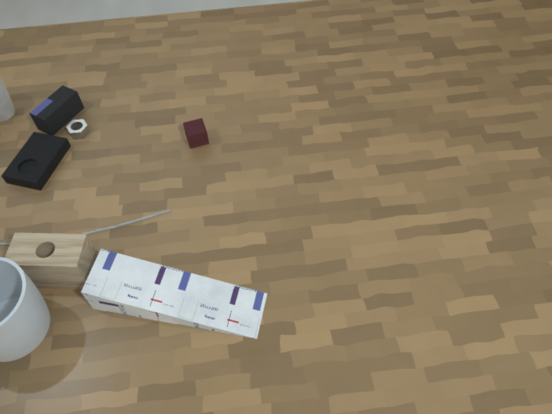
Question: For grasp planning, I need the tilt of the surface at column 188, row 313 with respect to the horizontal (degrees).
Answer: 13 degrees.

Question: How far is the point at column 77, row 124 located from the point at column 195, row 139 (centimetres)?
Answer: 17.8 cm.

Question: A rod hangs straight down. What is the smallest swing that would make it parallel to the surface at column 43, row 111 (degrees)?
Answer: 90 degrees.

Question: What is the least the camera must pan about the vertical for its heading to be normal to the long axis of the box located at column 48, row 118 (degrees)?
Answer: 60 degrees.

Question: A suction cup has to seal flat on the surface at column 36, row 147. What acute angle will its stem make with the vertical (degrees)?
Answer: 0 degrees.

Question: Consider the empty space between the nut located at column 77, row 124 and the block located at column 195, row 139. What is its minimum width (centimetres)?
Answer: 13.8 cm.

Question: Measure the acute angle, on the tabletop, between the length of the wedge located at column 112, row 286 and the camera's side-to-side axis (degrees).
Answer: 11 degrees.

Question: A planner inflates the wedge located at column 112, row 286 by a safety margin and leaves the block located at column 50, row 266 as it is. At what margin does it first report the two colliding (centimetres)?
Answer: 1.1 cm.

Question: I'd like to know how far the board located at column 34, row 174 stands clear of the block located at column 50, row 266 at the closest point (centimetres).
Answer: 10.1 cm.

